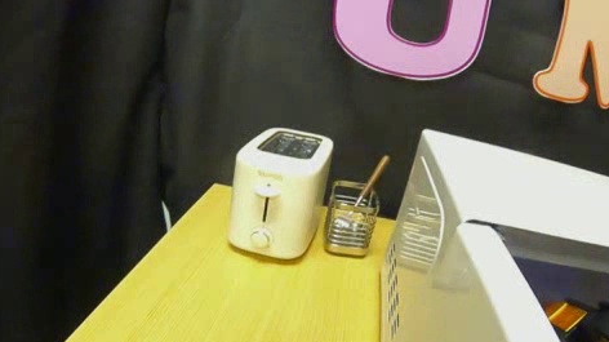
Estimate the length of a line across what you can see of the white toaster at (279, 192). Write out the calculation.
True span: about 12.5 cm
Edges: (232, 183), (322, 201)
Span in the image = sqrt((322 - 232)^2 + (201 - 183)^2) = 92 px
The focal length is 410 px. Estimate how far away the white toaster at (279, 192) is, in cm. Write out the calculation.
Distance from the camera = focal length * true span / span in the image = 410 * 12.5 / 92 = 55.7 cm
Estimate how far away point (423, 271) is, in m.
0.342
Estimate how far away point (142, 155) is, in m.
0.783
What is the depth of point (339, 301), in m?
0.515
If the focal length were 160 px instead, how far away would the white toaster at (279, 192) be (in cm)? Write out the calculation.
Distance from the camera = focal length * true span / span in the image = 160 * 12.5 / 92 = 21.7 cm
